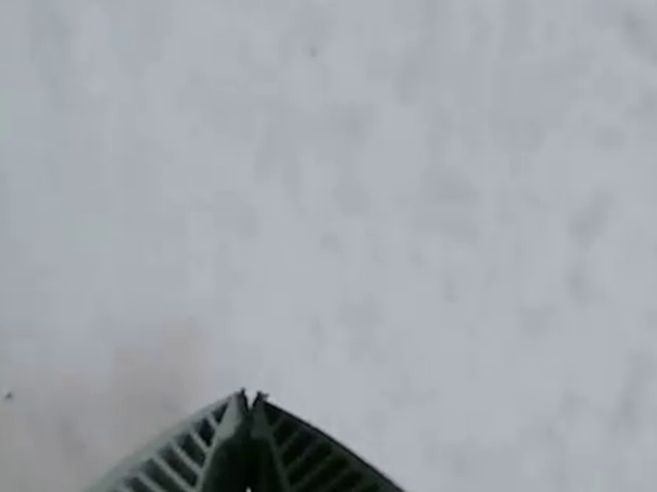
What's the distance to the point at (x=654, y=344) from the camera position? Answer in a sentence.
The point at (x=654, y=344) lies at roughly 13.1 cm from the camera.

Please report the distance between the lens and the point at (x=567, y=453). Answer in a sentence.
In camera coordinates, the point at (x=567, y=453) has a depth of 12.7 cm.

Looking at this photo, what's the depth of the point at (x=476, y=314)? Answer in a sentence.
The z-distance from the camera to the point at (x=476, y=314) is 13.1 cm.

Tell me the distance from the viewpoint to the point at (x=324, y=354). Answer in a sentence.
Seen from the camera, the point at (x=324, y=354) lies at a depth of 12.8 cm.

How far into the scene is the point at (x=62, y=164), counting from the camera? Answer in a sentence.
From where the picture was taken, the point at (x=62, y=164) is about 13.3 cm away.

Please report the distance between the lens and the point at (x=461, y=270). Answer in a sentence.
As far as I can tell, the point at (x=461, y=270) is 13.2 cm from the camera.

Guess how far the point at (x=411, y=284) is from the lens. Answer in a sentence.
The distance from the camera to the point at (x=411, y=284) is 13.1 cm.

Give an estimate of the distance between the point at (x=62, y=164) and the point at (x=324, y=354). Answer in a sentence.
The estimated distance from the point at (x=324, y=354) to the point at (x=62, y=164) is 6.1 cm.

